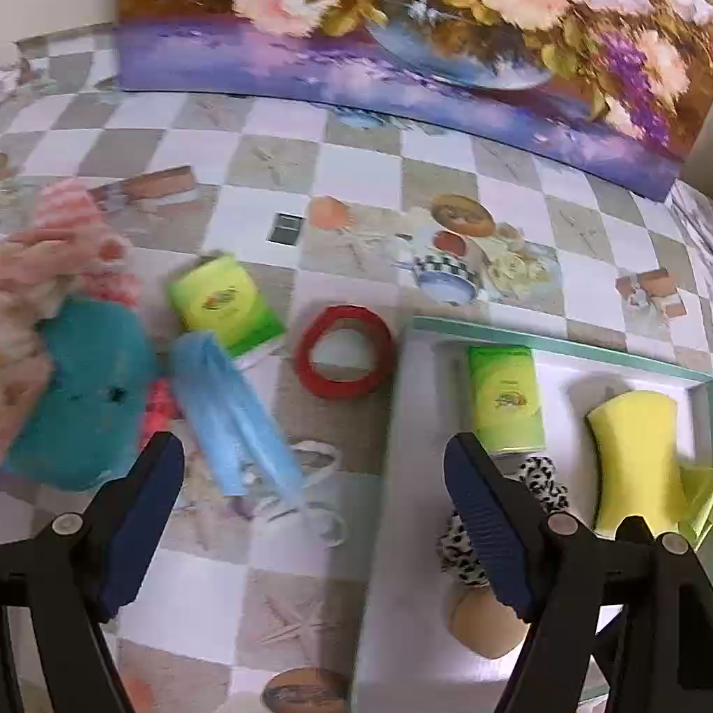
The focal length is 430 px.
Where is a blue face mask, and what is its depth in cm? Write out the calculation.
Location: (237, 427)
Edge pixels: (196, 445), (267, 409)
Span in pixels = √((267 − 196)² + (445 − 409)²) = 80 px
Actual span ≈ 3.7 cm
Distance from the camera = focal length × actual span ÷ span in pixels = 430 × 3.7 ÷ 80 = 19.9 cm
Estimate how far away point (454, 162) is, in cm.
33.2
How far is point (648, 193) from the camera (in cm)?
34.4
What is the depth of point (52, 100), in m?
0.349
